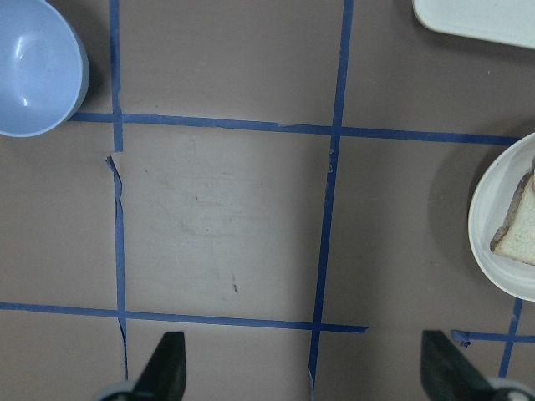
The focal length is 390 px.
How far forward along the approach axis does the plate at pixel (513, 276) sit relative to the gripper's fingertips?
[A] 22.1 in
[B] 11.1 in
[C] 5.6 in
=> [B] 11.1 in
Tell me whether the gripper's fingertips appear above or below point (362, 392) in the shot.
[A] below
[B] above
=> [B] above
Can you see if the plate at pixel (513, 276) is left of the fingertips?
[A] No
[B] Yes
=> [A] No
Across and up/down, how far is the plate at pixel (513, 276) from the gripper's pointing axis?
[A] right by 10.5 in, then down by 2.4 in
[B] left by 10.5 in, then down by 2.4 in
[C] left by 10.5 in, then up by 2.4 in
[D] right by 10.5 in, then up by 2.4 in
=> [A] right by 10.5 in, then down by 2.4 in
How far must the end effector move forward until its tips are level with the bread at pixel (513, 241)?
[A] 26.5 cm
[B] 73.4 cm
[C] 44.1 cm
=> [A] 26.5 cm
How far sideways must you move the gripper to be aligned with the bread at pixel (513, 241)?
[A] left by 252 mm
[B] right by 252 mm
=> [B] right by 252 mm
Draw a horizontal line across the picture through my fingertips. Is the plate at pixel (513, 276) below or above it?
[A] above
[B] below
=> [A] above
